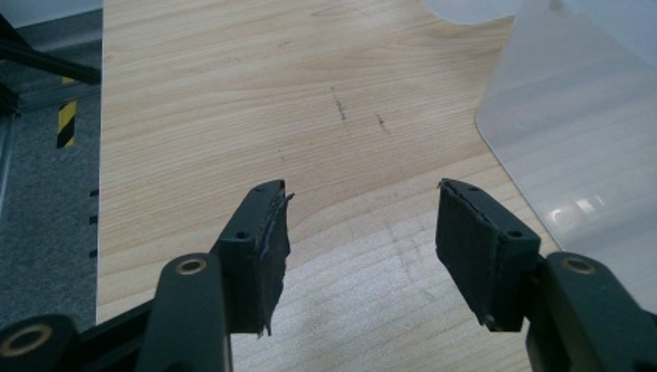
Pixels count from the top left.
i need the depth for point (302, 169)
Approximately 8 inches.

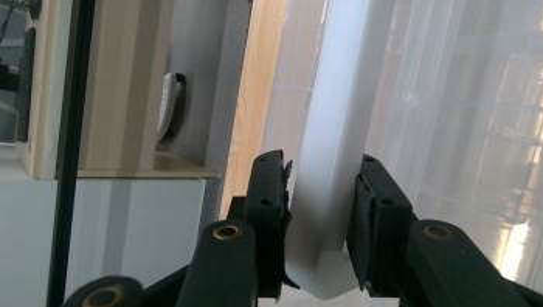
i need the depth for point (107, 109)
Approximately 51 inches.

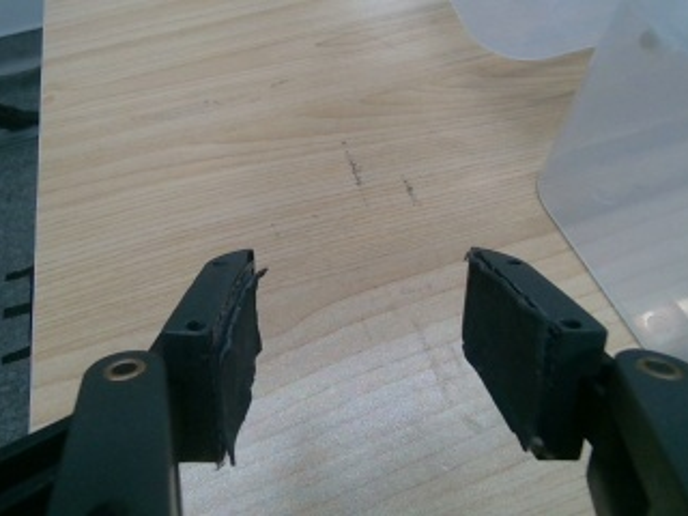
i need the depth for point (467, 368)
Approximately 7 inches.

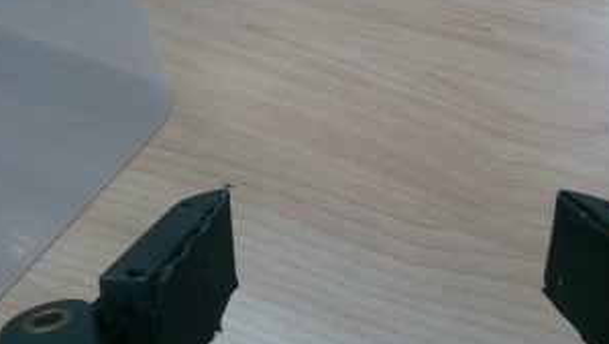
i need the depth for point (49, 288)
Approximately 7 inches.

